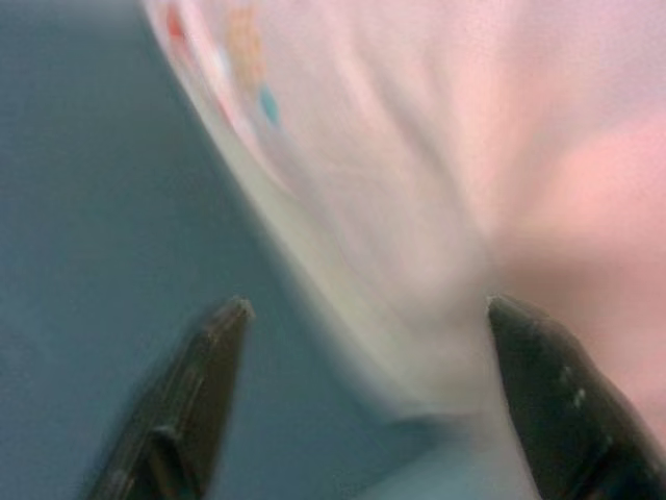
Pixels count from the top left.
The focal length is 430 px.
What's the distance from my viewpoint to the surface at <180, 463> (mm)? 69
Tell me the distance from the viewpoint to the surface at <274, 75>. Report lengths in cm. 26.4
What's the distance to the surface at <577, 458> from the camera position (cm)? 7.2
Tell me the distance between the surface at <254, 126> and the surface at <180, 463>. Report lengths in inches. 10.3
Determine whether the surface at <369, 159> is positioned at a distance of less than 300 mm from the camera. Yes
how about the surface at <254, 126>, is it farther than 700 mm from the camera No
